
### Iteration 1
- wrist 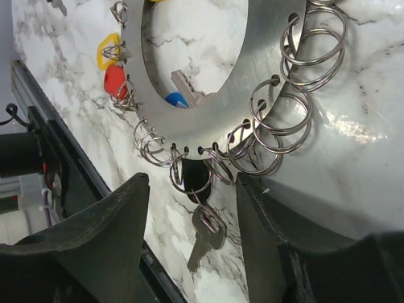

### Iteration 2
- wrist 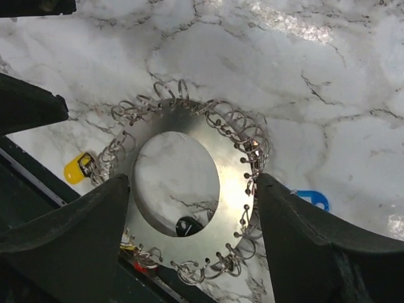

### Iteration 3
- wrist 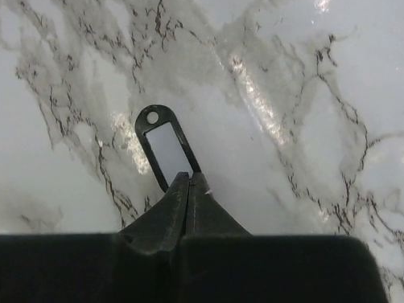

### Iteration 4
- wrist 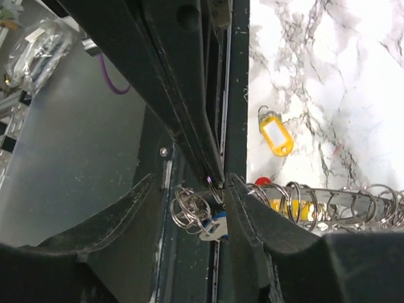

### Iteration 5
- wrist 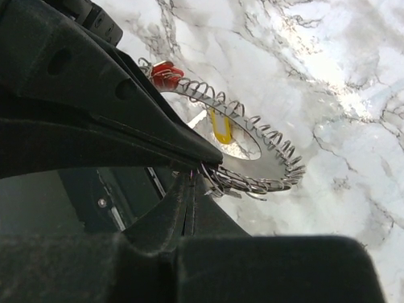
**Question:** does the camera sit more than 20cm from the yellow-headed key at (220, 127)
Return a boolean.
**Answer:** true

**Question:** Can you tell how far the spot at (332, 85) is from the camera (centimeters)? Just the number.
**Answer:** 30.3

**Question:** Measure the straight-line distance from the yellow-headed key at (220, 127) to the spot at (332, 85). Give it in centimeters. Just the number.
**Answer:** 11.9

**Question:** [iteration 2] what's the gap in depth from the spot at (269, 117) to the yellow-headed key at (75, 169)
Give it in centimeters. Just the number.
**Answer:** 9.3

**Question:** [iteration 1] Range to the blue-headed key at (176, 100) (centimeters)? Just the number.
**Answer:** 18.2

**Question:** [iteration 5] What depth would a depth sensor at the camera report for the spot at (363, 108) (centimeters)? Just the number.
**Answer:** 29.2

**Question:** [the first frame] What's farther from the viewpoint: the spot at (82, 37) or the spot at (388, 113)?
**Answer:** spot at (82, 37)

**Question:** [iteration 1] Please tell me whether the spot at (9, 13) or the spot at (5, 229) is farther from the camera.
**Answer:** spot at (5, 229)

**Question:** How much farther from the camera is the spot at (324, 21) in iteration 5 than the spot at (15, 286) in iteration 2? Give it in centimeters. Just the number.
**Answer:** 24.6

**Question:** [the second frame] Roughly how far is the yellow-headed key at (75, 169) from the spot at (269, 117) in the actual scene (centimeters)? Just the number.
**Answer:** 20.2

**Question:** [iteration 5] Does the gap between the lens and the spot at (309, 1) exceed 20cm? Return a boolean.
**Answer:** true

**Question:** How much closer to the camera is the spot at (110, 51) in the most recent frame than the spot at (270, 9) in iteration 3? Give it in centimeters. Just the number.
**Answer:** 2.3

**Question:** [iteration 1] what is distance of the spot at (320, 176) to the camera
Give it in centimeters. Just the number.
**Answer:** 12.0

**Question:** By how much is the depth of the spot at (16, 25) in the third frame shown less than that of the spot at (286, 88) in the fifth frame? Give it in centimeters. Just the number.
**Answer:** 15.5

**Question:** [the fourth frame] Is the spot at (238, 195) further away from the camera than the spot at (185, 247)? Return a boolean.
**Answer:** false

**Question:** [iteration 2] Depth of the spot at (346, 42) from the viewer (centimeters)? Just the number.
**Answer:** 19.5

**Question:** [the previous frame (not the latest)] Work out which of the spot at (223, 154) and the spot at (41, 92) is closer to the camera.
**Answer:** spot at (223, 154)

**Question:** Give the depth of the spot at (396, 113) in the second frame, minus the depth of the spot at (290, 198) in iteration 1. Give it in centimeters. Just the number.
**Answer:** 5.7

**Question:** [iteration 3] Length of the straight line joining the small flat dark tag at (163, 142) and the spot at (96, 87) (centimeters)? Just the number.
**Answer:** 4.6

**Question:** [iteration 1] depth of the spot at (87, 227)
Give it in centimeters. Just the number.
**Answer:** 8.5

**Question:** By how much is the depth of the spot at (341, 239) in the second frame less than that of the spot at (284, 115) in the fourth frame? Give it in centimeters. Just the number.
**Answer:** 25.7

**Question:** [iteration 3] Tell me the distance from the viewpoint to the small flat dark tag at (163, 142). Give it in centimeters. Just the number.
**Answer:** 15.7

